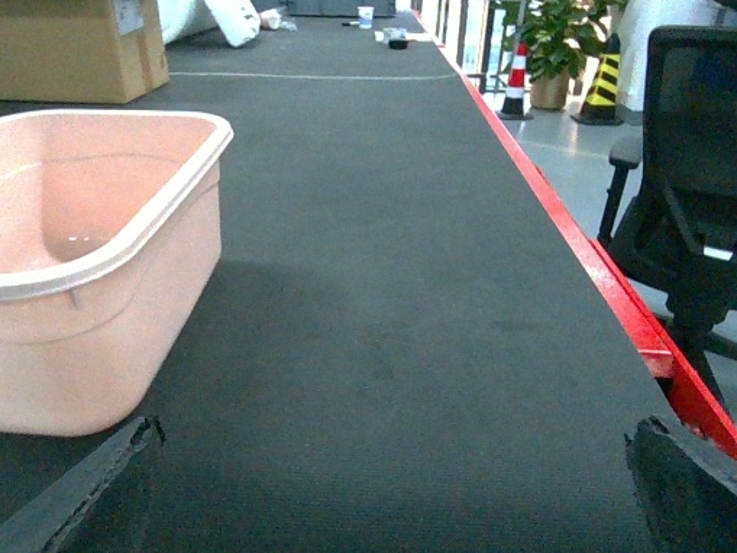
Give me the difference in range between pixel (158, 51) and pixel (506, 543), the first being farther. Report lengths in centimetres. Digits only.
102.1
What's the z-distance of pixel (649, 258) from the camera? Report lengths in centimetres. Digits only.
155.1
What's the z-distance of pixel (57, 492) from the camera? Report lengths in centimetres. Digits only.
7.5
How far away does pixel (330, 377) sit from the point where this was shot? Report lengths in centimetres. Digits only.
45.0
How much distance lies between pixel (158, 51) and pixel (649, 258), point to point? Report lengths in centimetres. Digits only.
133.0
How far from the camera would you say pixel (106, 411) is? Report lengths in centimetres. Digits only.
36.5
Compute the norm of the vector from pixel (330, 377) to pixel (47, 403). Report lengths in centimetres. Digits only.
19.8
